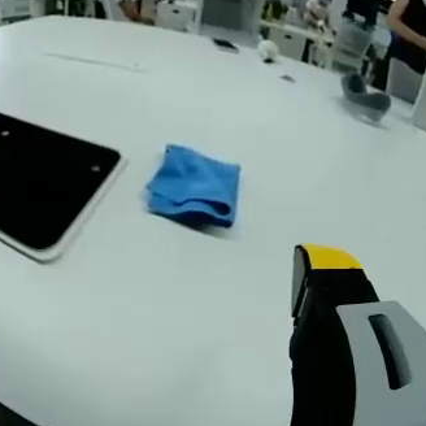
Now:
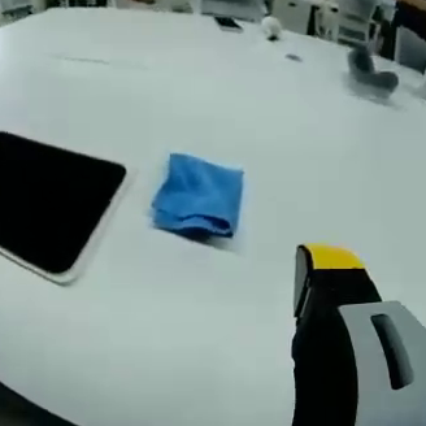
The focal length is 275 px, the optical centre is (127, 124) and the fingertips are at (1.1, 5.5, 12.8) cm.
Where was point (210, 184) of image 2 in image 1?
[207, 172]
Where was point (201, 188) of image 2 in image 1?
[199, 175]
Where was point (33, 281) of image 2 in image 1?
[12, 256]
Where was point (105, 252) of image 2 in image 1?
[95, 231]
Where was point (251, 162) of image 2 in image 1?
[246, 163]
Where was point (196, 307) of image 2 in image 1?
[193, 295]
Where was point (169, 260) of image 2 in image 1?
[163, 245]
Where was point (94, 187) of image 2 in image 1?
[86, 169]
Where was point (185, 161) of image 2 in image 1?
[181, 152]
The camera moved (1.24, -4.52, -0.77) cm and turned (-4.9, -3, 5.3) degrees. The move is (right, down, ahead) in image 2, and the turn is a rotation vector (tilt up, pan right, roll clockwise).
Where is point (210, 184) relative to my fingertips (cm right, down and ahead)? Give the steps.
Match in image 1: (207, 172)
Lens distortion: small
With the camera's turn undone = (207, 172) rotated by (4.9, 3, -5.3) degrees = (225, 140)
Disparity in y = 140 − 184 = -44 px
Pixels from centre = 140 − 124 = 16 px
Depth = (focal length × move down − pixels from centre × move ahead) ÷ disparity = (275 × (-4.52) − 16 × (-0.77)) ÷ (-44) = (-1243 − (-12.32)) ÷ (-44) = -1230.68 ÷ (-44) = 28.0 cm
Right of the camera ≈ 8.9 cm
Down from the camera ≈ 6.4 cm
Offset = (right, down, depth) − fingertips = (8.9, 6.4, 28.0) − (1.1, 5.5, 12.8) = (7.8, 0.9, 15.2) cm
Would closing now pinch that exact spot? no
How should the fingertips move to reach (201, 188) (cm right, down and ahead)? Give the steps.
Match in image 1: (199, 175)
Lens distortion: small
With the camera's turn undone = (199, 175) rotated by (4.9, 3, -5.3) degrees = (217, 144)
Disparity in y = 144 − 188 = -44 px
Pixels from centre = 144 − 124 = 20 px
Depth = (focal length × move down − pixels from centre × move ahead) ÷ disparity = (275 × (-4.52) − 20 × (-0.77)) ÷ (-44) = (-1243 − (-15.4)) ÷ (-44) = -1227.6 ÷ (-44) = 27.9 cm
Right of the camera ≈ 8.0 cm
Down from the camera ≈ 6.8 cm
Offset = (right, down, depth) − fingertips = (8.0, 6.8, 27.9) − (1.1, 5.5, 12.8) = (6.9, 1.3, 15.1) cm
Would closing now pinch that exact spot? no
